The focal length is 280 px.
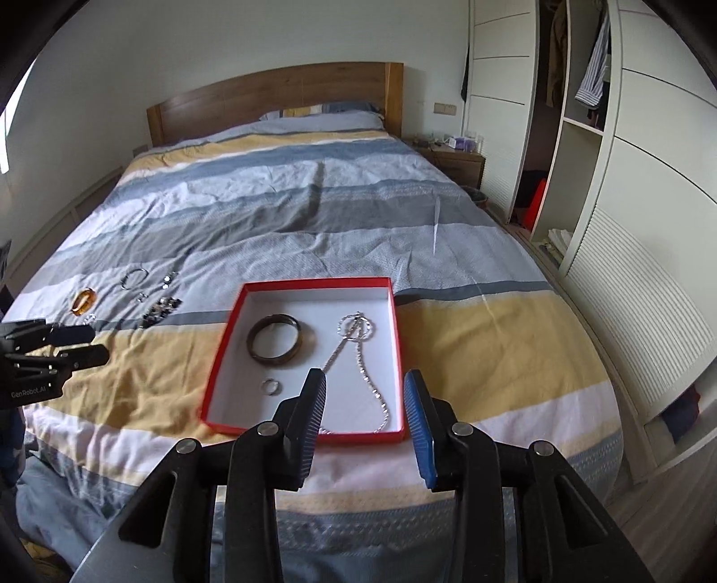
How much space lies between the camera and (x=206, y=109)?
131.2 centimetres

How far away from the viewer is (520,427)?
0.236 meters

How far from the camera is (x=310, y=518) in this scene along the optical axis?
18.4 centimetres

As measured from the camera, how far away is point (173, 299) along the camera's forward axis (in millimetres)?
392

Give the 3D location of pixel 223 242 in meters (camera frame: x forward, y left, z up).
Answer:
(0.502, 0.287, 0.130)

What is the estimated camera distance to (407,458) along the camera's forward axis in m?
0.229

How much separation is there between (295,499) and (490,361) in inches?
10.19

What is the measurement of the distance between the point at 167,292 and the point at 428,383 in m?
0.455

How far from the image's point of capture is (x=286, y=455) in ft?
0.222

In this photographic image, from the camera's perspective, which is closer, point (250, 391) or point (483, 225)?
point (250, 391)

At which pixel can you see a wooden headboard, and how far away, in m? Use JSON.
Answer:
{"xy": [269, 99], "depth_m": 1.370}

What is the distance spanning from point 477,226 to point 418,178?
0.294m

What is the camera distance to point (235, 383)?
11.66 inches

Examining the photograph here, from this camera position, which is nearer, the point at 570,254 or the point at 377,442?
the point at 377,442

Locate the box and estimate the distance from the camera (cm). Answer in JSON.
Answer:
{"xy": [222, 354], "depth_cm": 29.3}

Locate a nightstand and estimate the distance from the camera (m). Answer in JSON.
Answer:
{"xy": [457, 159], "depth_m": 1.511}

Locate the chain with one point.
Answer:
(372,390)

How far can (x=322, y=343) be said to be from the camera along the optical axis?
0.337 meters

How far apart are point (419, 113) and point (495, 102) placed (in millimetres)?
590

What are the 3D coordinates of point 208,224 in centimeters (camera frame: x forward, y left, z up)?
(57.2, 37.8, 19.7)

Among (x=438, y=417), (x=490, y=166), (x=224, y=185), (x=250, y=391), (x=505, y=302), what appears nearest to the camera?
(x=438, y=417)
